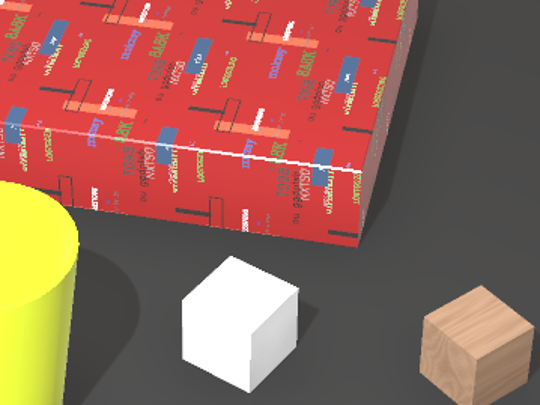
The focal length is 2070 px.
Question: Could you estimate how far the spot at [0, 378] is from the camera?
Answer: 85.0 cm

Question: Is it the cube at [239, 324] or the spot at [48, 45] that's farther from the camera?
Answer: the spot at [48, 45]

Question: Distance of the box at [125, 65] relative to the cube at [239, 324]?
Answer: 18.7 cm

